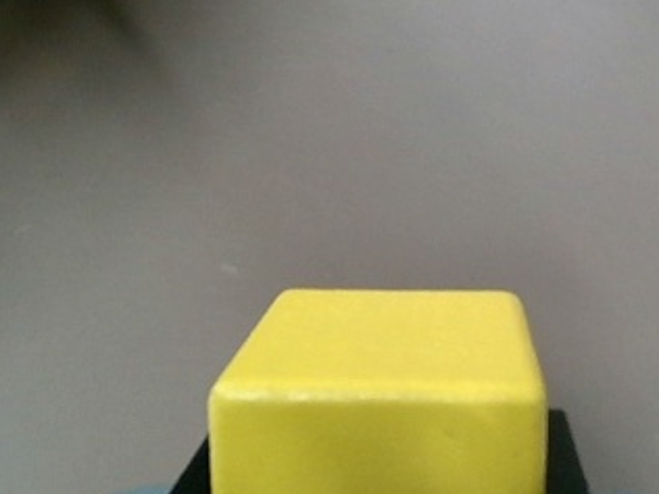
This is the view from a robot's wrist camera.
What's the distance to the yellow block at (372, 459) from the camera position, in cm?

13.0 cm

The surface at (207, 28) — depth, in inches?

14.6 in

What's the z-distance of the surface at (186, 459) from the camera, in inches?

15.9 in

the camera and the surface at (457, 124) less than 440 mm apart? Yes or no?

Yes

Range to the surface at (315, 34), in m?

0.359 m

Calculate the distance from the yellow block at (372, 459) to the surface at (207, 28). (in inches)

11.1 in

